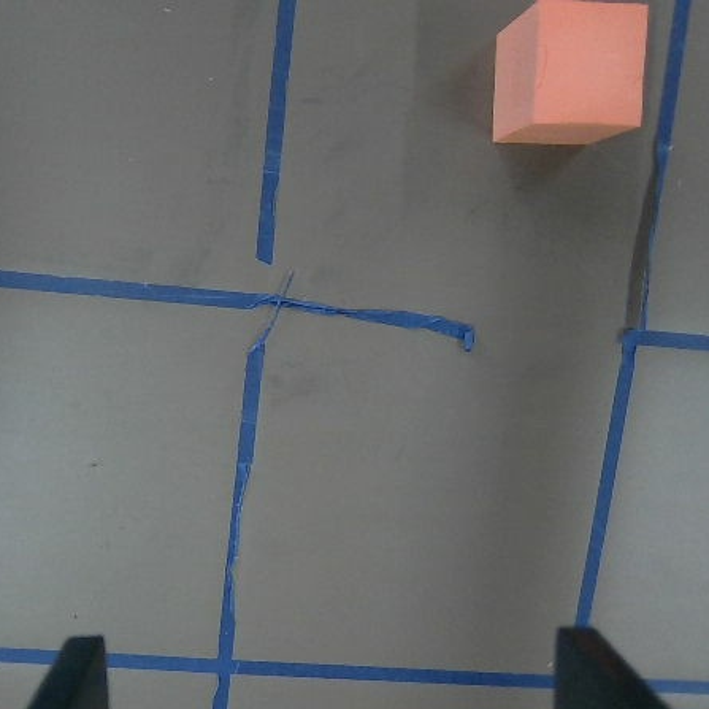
Q1. For alignment with the cube at pixel <570, 78>, would you move the gripper left or right?
A1. right

Q2. Looking through the gripper camera, what's the vertical distance between the gripper's aim line and the cube at pixel <570, 78>?
A2. up 189 mm

